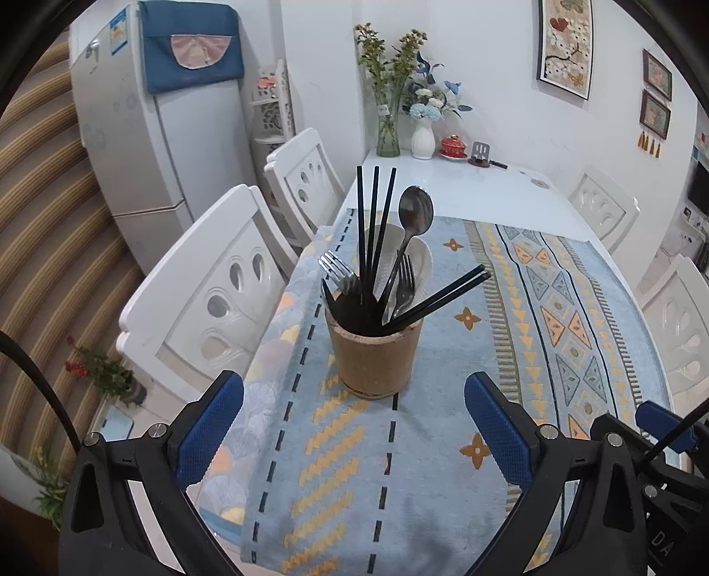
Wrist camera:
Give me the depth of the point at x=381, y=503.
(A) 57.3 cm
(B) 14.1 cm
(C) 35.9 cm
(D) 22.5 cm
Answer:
D
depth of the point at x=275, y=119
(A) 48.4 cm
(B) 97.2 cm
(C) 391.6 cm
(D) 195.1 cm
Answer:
B
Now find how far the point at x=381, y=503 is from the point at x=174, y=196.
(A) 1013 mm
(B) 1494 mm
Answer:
A
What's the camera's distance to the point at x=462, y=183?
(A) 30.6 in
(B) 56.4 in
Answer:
A
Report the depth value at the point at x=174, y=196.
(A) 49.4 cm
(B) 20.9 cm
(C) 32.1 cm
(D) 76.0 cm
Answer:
D
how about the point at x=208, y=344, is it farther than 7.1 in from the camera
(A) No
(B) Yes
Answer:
B
